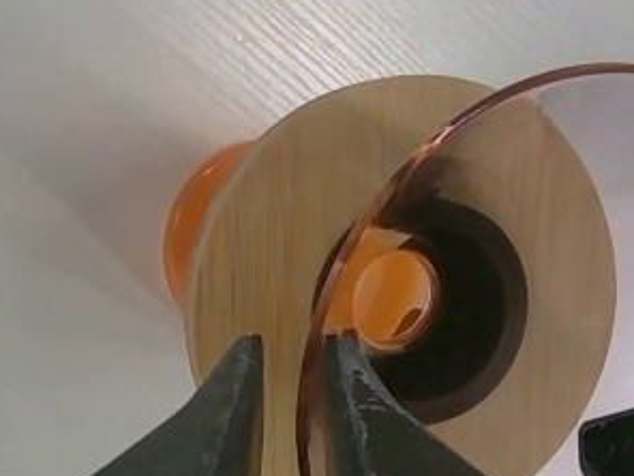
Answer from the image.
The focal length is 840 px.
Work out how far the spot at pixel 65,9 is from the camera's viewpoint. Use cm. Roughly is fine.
31 centimeters.
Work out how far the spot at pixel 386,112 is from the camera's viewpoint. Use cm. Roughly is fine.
20 centimeters.
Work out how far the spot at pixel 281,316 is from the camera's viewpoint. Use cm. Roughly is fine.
20 centimeters.
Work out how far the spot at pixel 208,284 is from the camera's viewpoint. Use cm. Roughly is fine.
19 centimeters.
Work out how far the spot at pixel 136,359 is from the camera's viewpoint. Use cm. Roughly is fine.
33 centimeters.
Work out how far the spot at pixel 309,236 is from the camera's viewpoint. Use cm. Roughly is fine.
20 centimeters.
